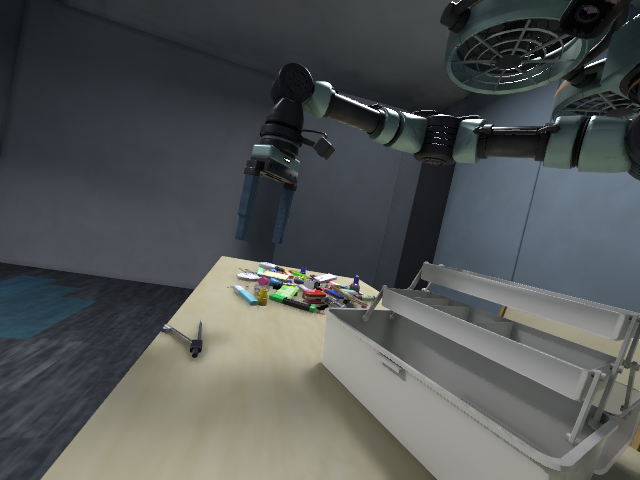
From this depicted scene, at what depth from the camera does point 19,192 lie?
8.405 feet

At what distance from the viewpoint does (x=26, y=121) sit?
2.53 m

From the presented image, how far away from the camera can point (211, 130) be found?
2.90m

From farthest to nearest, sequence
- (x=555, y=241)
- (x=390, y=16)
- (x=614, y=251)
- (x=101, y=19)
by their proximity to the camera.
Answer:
1. (x=101, y=19)
2. (x=390, y=16)
3. (x=555, y=241)
4. (x=614, y=251)

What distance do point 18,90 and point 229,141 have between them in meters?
1.88

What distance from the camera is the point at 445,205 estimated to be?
2554 millimetres

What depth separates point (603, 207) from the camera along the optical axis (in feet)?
4.57

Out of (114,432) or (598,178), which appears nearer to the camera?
(114,432)

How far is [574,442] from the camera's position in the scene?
8.61 inches

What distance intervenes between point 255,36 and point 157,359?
2.88m

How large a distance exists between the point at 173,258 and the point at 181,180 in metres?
0.84

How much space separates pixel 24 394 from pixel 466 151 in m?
1.84

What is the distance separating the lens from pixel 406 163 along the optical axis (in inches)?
93.21

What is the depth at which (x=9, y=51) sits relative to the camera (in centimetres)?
239.5

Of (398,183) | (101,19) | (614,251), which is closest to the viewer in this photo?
(614,251)

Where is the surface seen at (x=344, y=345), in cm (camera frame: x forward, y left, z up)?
(35.7, -3.2, -14.0)

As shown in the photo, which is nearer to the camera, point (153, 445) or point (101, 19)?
point (153, 445)

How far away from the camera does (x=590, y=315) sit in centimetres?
29.9

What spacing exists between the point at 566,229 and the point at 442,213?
1062 mm

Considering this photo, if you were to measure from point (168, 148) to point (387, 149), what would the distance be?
222.7 centimetres

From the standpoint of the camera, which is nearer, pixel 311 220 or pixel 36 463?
pixel 36 463

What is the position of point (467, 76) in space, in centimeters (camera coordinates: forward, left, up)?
(64.5, -35.2, 39.1)

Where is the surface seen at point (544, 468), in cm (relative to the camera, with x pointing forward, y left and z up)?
(17.8, -14.8, -15.0)
